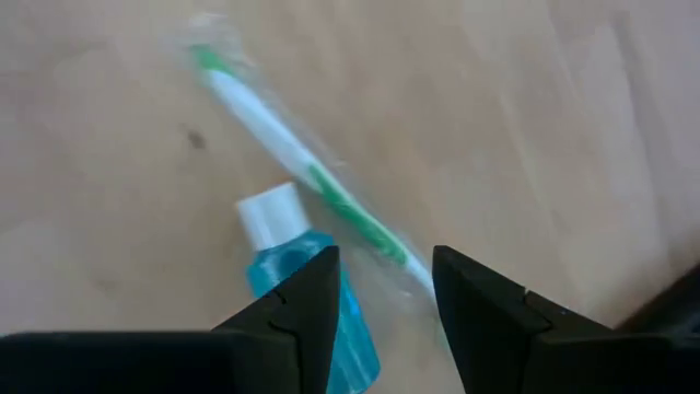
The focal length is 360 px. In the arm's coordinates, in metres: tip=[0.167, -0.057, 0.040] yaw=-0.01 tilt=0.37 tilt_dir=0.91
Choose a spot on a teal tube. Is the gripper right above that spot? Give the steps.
Teal tube: pixel (352, 343)
Where the gripper would land: (351, 235)
Error right in the picture ≈ -0.002 m
Error up in the picture ≈ -0.044 m
Picture right, in the arm's axes = (cos(yaw), sin(yaw)) = (cos(-0.01), sin(-0.01)) = (1.000, -0.010)
Picture up, in the arm's axes = (-sin(yaw), cos(yaw)) = (0.010, 1.000)
Move = error right × picture right + error up × picture up = -0.002 × (1.000, -0.010) + (-0.044) × (0.010, 1.000) = (-0.002, -0.044) m
New position = tip + move = (0.167, -0.057) + (-0.002, -0.044) = (0.165, -0.101) m
Length of the move = √((-0.002)² + (-0.044)²) = 0.044 m
Lined up (within 0.02 m)? 0.044 ≥ 0.02, so no
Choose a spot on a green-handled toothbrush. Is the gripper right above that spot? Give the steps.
Green-handled toothbrush: pixel (312, 180)
Where the gripper would land: (351, 235)
Error right in the picture ≈ -0.017 m
Error up in the picture ≈ 0.024 m
Picture right, in the arm's axes = (cos(yaw), sin(yaw)) = (cos(-0.01), sin(-0.01)) = (1.000, -0.010)
Picture up, in the arm's axes = (-sin(yaw), cos(yaw)) = (0.010, 1.000)
Move = error right × picture right + error up × picture up = -0.017 × (1.000, -0.010) + 0.024 × (0.010, 1.000) = (-0.017, 0.024) m
New position = tip + move = (0.167, -0.057) + (-0.017, 0.024) = (0.150, -0.033) m
Length of the move = √((-0.017)² + 0.024²) = 0.029 m
Lined up (within 0.02 m)? 0.029 ≥ 0.02, so no
